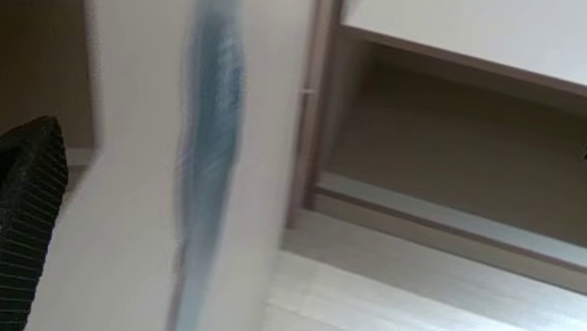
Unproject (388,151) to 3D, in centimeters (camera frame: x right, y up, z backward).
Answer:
(18.1, 2.8, -143.1)

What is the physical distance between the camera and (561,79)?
1.087 metres

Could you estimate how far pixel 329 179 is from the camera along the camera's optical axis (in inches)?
52.62

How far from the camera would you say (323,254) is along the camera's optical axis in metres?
1.288

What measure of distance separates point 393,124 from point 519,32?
36.6 cm

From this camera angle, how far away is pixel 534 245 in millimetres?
1341

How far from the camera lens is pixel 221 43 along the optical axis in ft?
1.943

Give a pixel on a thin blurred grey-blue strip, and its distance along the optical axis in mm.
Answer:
(211, 121), 616 mm

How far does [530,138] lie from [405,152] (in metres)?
0.293

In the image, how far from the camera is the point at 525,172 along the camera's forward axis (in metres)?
1.462

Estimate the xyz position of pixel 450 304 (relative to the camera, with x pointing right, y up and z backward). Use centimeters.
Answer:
(26.6, -23.6, -127.4)

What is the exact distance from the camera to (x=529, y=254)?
51.95 inches

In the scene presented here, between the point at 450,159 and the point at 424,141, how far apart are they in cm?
6.4

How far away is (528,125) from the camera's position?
1563mm

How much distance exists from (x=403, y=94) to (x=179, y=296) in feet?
3.348
